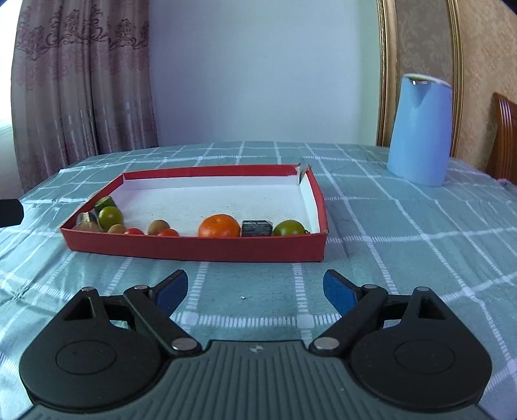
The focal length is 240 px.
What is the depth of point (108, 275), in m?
0.21
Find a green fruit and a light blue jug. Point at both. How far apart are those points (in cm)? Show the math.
Green fruit: at (288, 228), depth: about 23.1 cm
Light blue jug: at (422, 129), depth: about 37.9 cm
Difference across the image: about 35.7 cm
Depth difference = 37.9 - 23.1 = 14.8 cm
Straight-line distance = sqrt(difference across the image^2 + depth difference^2) = sqrt(35.7^2 + 14.8^2) = 38.6 cm
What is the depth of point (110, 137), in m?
0.97
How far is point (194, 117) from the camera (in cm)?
122.0
